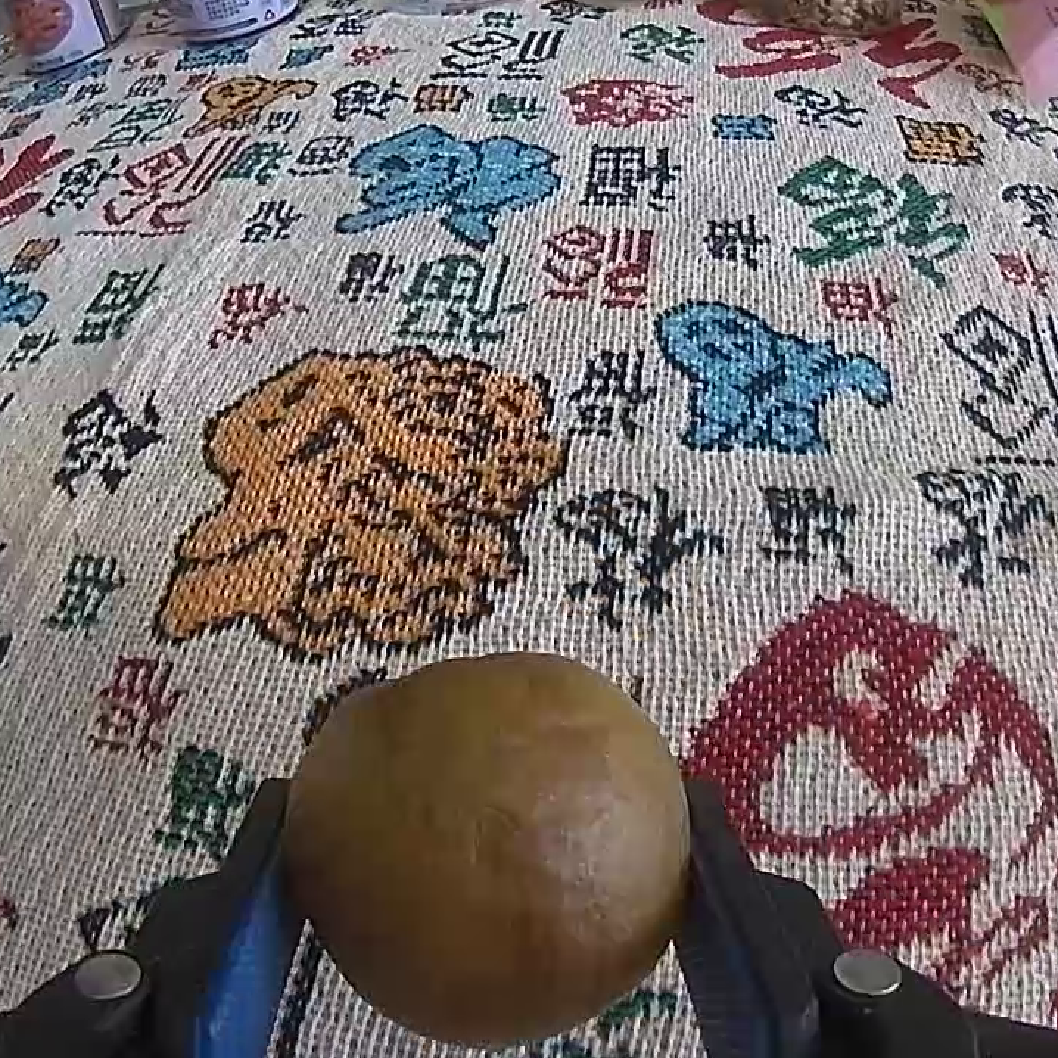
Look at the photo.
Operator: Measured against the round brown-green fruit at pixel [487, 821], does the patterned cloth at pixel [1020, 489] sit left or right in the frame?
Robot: Right
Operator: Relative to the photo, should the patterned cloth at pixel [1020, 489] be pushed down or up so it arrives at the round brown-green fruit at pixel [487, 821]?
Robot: Down
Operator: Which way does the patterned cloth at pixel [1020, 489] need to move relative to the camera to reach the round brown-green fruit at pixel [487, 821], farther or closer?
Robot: Closer
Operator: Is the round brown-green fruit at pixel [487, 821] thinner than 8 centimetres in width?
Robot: Yes
